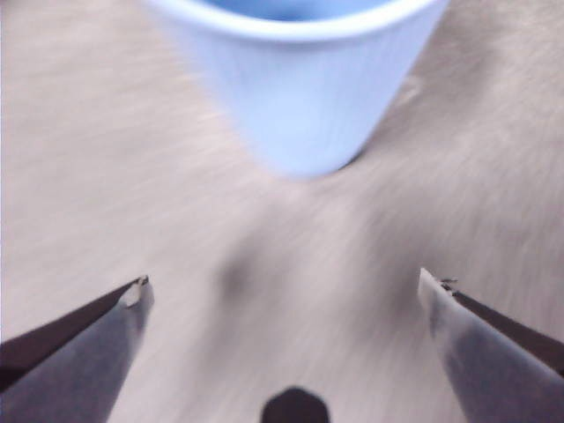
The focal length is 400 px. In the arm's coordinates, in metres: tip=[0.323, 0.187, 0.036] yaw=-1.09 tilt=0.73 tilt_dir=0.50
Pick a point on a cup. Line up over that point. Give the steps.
Cup: pixel (306, 74)
Where the gripper would land: (289, 299)
Error right in the picture ≈ 0.004 m
Error up in the picture ≈ 0.032 m
Picture right, in the arm's axes = (cos(yaw), sin(yaw)) = (cos(-1.09), sin(-1.09)) = (0.462, -0.887)
Picture up, in the arm's axes = (-sin(yaw), cos(yaw)) = (0.887, 0.462)
Move = error right × picture right + error up × picture up = 0.004 × (0.462, -0.887) + 0.032 × (0.887, 0.462) = (0.030, 0.011) m
Target = tip + move = (0.323, 0.187) + (0.030, 0.011) = (0.353, 0.198) m
Length of the move = √(0.030² + 0.011²) = 0.032 m
Lined up before moving (within 0.02 m)? 0.032 ≥ 0.02, so no
